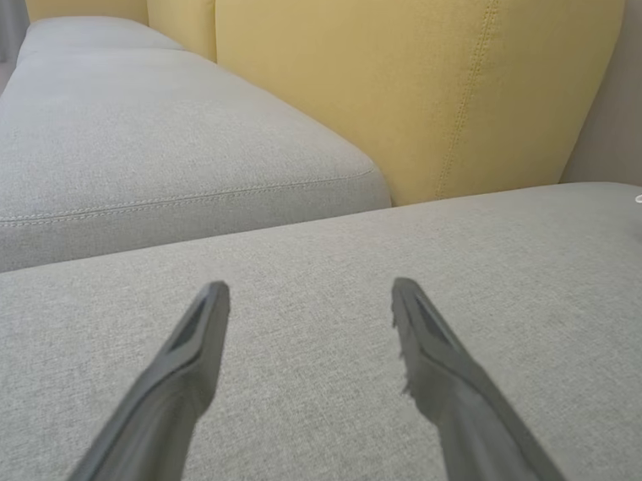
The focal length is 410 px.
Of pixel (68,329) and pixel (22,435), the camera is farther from pixel (68,329).
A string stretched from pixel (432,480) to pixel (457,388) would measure 0.114 meters.
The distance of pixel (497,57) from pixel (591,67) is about 0.195 meters.
